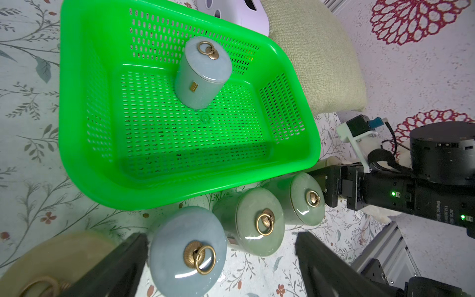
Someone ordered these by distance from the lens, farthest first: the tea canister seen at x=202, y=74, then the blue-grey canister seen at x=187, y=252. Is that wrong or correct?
correct

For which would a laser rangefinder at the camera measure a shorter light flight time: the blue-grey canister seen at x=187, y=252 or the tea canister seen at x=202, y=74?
the blue-grey canister

